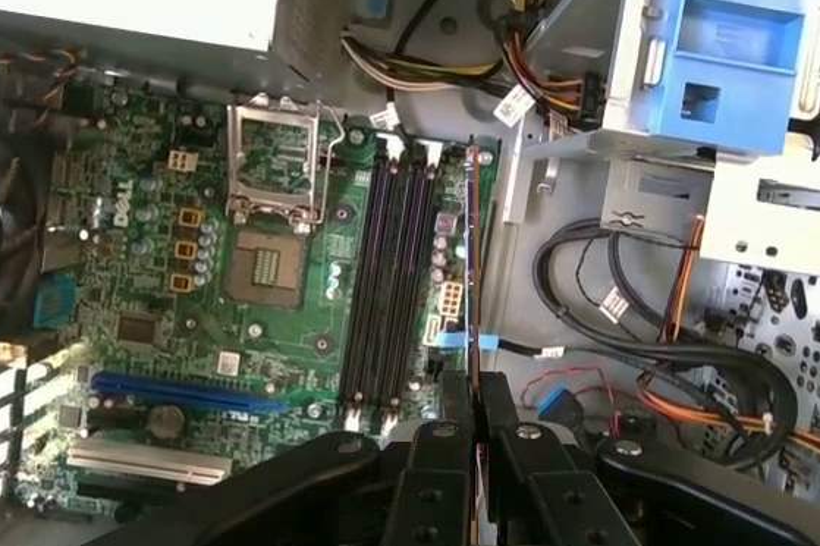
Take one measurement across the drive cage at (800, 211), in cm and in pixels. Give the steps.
Actual span ≈ 3.9 cm
Edges: (790, 270), (812, 149)
Span in pixels = √((812 - 790)² + (270 - 149)²) = 123 px
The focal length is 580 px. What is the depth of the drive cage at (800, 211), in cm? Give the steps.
Depth = focal length · actual span / span in pixels = 580 · 3.9 / 123 = 18.4 cm
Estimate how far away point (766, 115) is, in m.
0.17
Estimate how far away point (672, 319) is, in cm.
29.2
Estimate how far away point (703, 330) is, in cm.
34.7
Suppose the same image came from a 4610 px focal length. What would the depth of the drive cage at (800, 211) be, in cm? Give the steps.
Depth = focal length · actual span / span in pixels = 4610 · 3.9 / 123 = 146.2 cm
